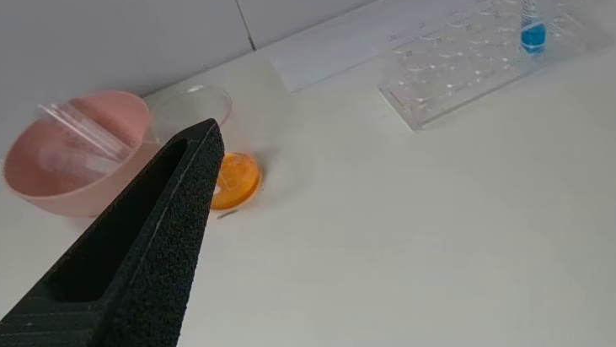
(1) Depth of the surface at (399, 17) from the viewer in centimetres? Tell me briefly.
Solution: Roughly 70.2 centimeters.
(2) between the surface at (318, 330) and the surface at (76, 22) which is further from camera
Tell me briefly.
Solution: Farther: the surface at (76, 22)
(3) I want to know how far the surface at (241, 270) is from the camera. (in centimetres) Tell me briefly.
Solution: I'd estimate 52.7 centimeters.
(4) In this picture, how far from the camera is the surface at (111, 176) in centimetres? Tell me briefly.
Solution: Roughly 54.8 centimeters from the viewpoint.
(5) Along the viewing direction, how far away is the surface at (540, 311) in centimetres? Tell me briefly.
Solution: 42.4 centimeters.
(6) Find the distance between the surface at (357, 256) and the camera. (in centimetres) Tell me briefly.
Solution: About 50.2 centimeters.
